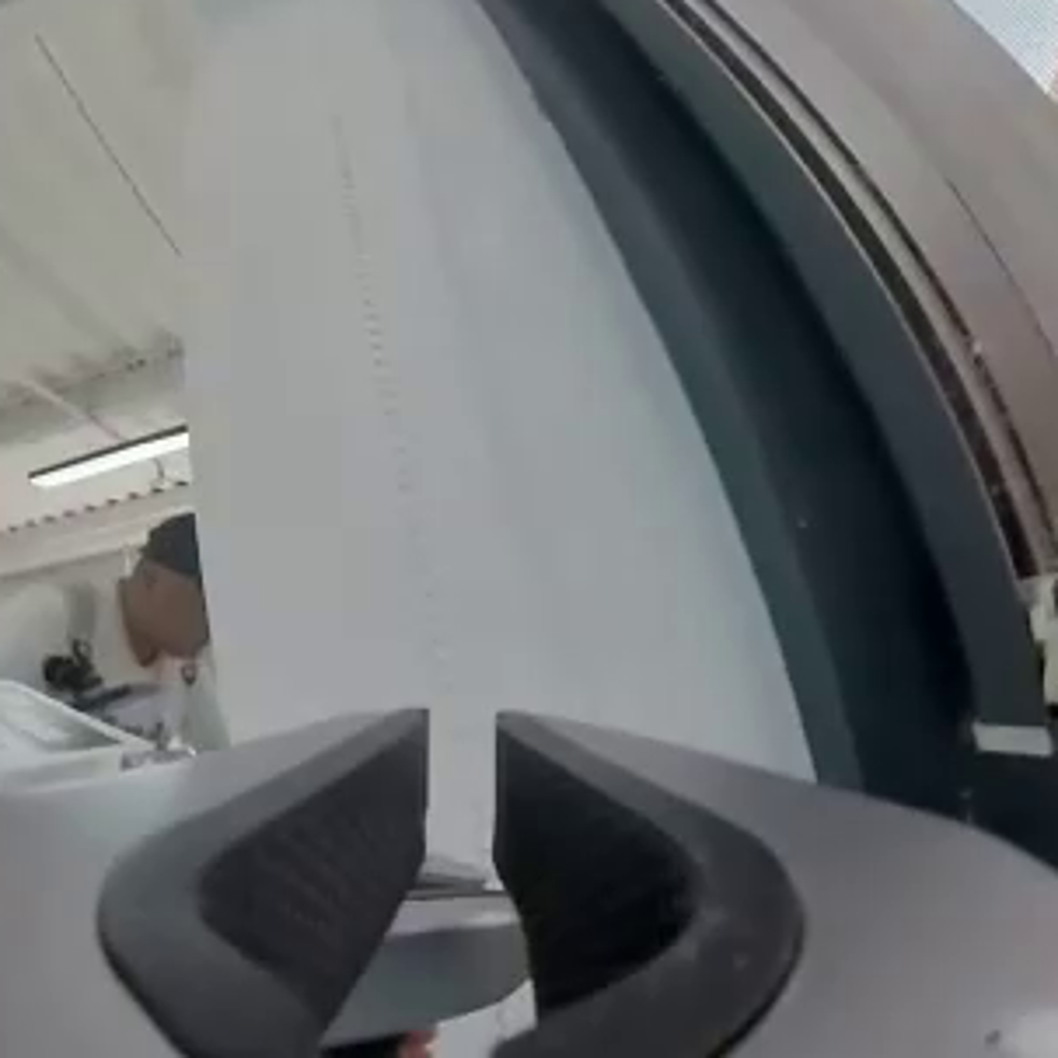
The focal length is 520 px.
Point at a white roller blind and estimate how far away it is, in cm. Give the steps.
Pixel: (420, 281)
Endpoints: (197, 419), (632, 291)
Span in pixels = √((632 - 197)² + (419 - 291)²) = 453 px
True span ≈ 22.4 cm
Depth = focal length × true span / span in pixels = 520 × 22.4 / 453 = 25.7 cm
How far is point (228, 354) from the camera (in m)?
0.24
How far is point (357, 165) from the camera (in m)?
0.28
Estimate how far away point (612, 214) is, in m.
0.26
